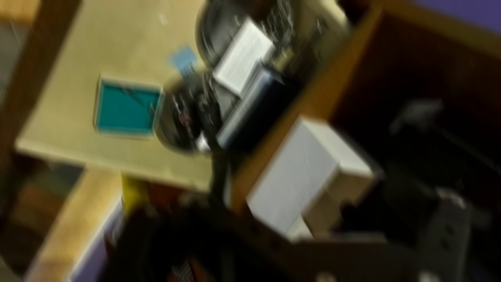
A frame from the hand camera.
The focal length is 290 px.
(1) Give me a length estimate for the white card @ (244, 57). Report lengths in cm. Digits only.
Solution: 8.5
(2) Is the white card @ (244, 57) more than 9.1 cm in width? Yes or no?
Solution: no
